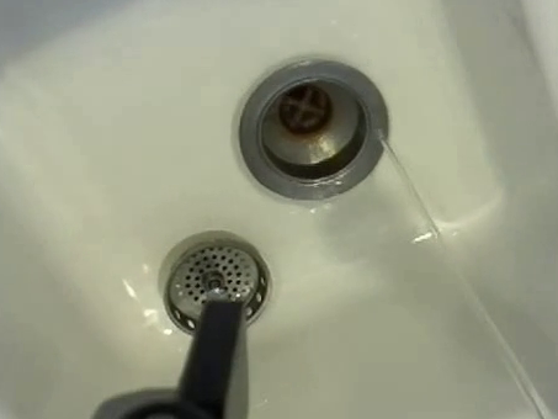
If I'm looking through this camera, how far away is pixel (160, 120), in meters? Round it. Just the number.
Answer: 0.65
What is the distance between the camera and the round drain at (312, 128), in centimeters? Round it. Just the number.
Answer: 68
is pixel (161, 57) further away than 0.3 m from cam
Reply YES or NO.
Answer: YES
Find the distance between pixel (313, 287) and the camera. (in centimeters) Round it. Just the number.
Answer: 74
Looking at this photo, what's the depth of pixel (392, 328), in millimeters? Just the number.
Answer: 702
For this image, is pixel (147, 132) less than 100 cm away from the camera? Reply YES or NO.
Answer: YES
